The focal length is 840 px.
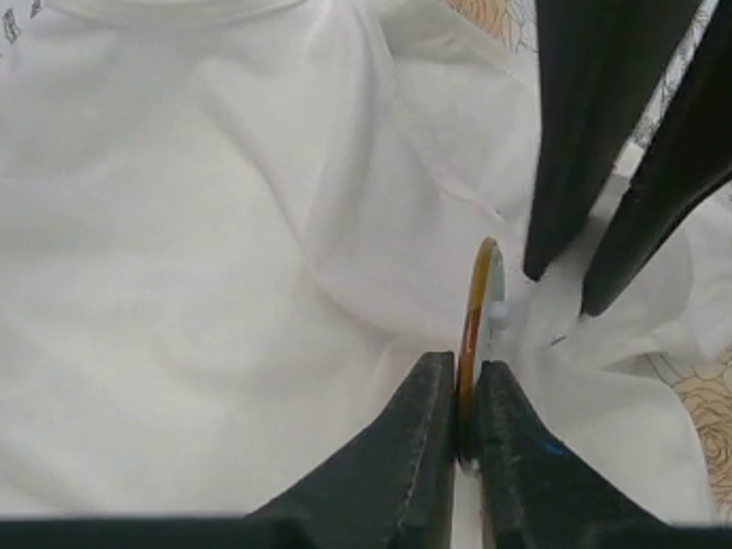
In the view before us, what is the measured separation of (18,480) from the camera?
0.697 feet

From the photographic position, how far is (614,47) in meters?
0.11

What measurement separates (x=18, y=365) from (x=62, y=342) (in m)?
0.01

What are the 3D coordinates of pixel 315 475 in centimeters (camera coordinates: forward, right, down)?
(9.2, -0.5, 2.2)

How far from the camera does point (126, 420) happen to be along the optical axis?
22.1 centimetres

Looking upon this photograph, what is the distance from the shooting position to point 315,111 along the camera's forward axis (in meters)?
0.25

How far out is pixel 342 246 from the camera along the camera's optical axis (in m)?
0.24

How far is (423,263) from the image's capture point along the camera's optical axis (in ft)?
0.81

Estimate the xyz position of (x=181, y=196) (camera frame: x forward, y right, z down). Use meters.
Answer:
(0.243, -0.051, -0.022)

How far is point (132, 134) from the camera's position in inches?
9.67

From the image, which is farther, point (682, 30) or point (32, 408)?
point (32, 408)

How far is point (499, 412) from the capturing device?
11.0cm

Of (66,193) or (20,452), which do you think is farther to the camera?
(66,193)

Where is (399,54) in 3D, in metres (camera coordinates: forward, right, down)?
(0.269, 0.011, -0.071)

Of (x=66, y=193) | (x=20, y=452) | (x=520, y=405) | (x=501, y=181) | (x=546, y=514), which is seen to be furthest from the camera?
(x=501, y=181)

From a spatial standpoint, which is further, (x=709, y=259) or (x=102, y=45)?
(x=709, y=259)

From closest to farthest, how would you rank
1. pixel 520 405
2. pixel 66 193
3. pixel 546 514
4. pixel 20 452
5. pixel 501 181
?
1. pixel 546 514
2. pixel 520 405
3. pixel 20 452
4. pixel 66 193
5. pixel 501 181

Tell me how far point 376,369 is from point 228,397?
0.134ft

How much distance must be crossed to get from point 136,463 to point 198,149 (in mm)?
89

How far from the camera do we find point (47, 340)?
0.736 ft

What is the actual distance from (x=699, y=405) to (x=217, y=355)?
0.486 ft

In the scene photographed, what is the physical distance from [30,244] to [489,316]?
0.14 meters

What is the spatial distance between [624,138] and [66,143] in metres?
0.16
